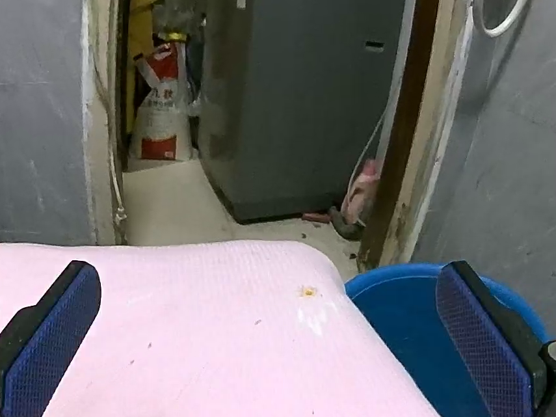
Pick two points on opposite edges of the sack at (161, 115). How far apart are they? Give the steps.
Real span ≈ 46.6 cm
Opposite edges: (161, 45), (161, 159)
Apparent span = 159 − 45 = 114 px
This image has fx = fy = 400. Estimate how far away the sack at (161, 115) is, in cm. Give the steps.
Distance from the camera = focal length × real span / apparent span = 400 × 46.6 / 114 = 163.5 cm
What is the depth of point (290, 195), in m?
1.279
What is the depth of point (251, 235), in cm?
123.5
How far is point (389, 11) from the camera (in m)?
1.139
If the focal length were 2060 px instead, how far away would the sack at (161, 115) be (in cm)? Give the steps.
Distance from the camera = focal length × real span / apparent span = 2060 × 46.6 / 114 = 842.1 cm
